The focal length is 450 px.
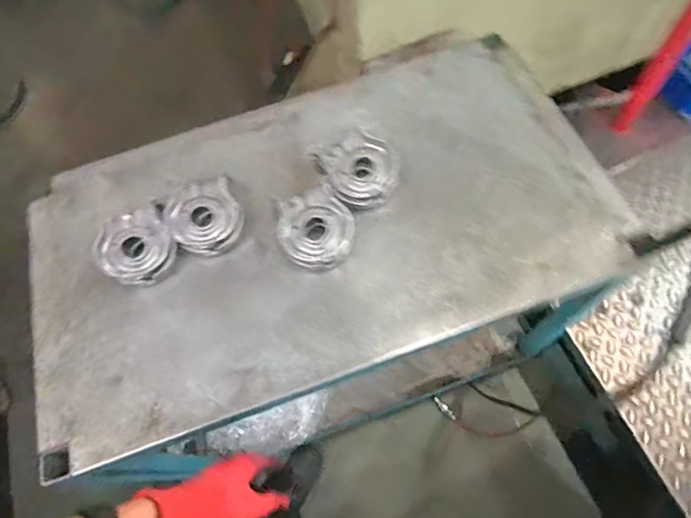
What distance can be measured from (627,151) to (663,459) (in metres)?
0.79

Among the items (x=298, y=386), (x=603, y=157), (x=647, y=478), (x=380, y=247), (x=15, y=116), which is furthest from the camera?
(x=15, y=116)

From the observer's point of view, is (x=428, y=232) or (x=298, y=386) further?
(x=428, y=232)

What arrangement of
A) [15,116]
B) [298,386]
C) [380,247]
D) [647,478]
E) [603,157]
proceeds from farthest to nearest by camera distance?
1. [15,116]
2. [603,157]
3. [647,478]
4. [380,247]
5. [298,386]

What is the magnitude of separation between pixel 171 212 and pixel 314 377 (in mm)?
335

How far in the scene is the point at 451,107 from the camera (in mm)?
766

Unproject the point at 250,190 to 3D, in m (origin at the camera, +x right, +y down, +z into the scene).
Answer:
(-0.159, -0.114, 0.746)

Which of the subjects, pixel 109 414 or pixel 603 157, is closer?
pixel 109 414

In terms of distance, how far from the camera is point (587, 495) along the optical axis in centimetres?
118.6

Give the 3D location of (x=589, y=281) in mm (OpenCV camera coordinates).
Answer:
(348, 33, 641)

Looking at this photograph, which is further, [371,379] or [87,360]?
[371,379]

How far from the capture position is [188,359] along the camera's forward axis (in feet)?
2.11

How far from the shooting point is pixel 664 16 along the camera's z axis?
1017 mm

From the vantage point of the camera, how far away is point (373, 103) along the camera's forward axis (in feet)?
2.51

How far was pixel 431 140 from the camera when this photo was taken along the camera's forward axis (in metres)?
0.74

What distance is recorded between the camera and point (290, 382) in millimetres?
606

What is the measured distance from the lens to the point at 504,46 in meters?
0.86

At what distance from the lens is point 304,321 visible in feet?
2.10

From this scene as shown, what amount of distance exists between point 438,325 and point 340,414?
2.026 feet

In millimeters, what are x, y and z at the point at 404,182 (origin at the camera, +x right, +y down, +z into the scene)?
(93, -120, 706)

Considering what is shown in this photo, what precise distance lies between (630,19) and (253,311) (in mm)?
1080

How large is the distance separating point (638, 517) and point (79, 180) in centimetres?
141.6

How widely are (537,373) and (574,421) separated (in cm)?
15.8
